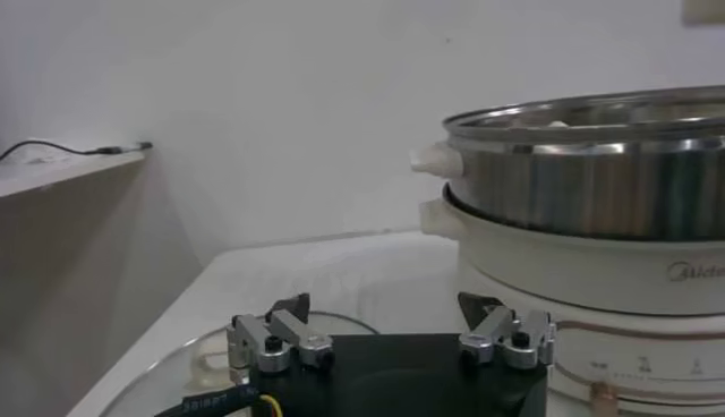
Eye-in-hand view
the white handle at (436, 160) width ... 1.8 in
